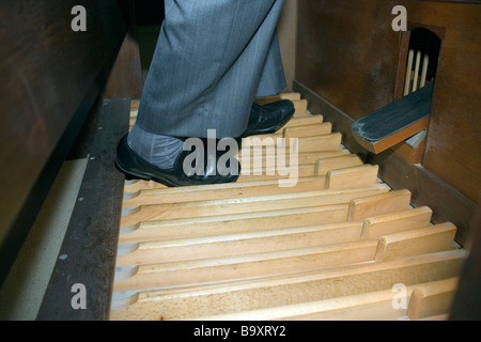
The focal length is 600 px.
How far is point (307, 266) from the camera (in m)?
1.116
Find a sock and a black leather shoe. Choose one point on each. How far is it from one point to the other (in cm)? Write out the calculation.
Sock: at (155, 146), depth ~ 131.8 cm
Black leather shoe: at (172, 173), depth ~ 133.8 cm
Offset across the image ~ 6.9 cm
Depth offset = 133.8 - 131.8 = 2.0 cm
Straight-line distance = sqrt(offset across the image**2 + depth offset**2) = sqrt(6.9**2 + 2.0**2) = 7.2 cm
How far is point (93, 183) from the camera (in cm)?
130.1
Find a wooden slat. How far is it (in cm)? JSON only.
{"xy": [284, 289], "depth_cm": 104.2}
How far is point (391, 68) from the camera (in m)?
1.369
